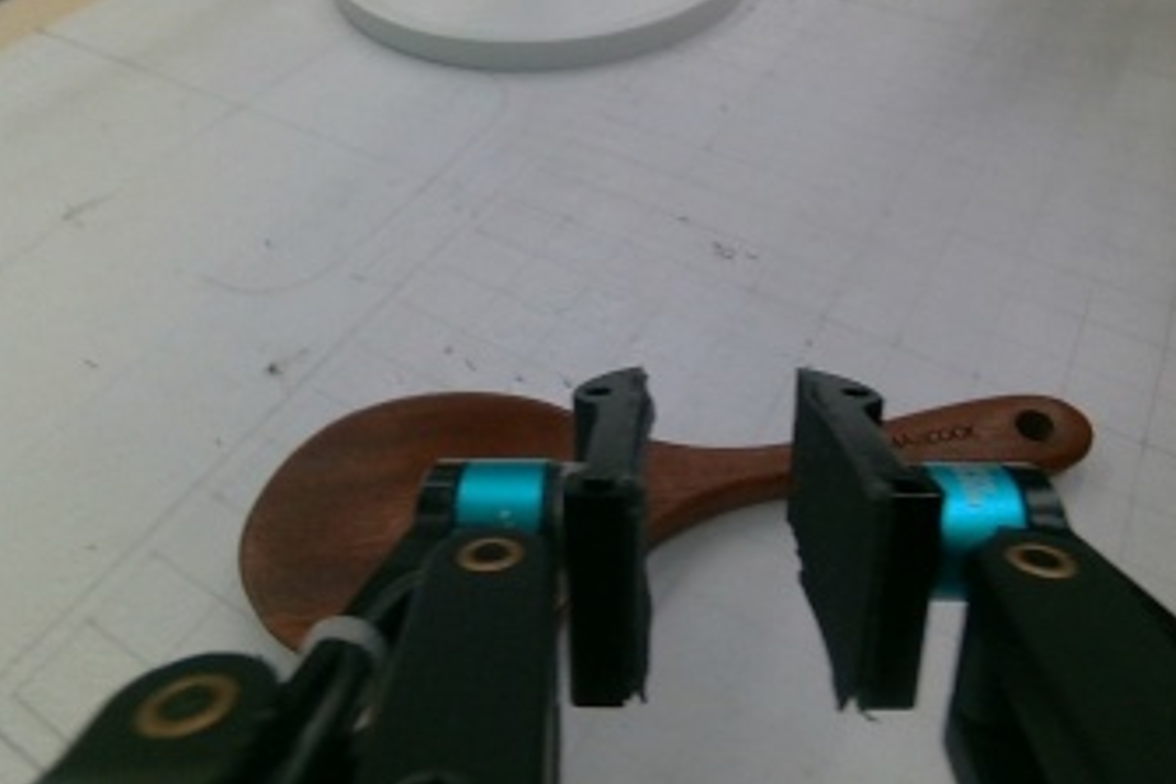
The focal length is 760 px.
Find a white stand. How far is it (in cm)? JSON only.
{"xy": [491, 22], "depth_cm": 32.5}
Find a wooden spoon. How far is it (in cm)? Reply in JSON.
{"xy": [330, 512], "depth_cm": 18.6}
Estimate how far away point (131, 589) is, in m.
0.186
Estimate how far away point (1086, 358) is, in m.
0.228
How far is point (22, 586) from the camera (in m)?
0.187
